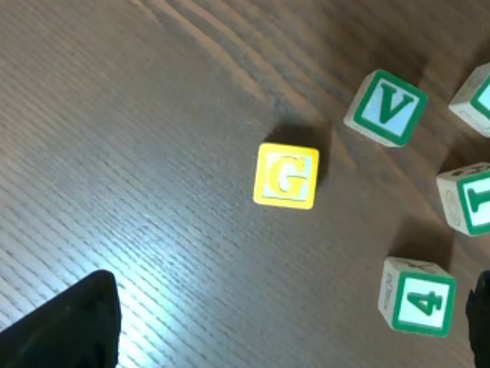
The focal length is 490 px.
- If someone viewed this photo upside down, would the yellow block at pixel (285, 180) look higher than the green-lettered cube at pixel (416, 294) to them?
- No
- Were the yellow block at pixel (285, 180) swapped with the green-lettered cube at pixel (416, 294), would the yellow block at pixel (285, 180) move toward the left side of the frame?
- No
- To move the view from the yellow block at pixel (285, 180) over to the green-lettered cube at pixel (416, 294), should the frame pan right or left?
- Right
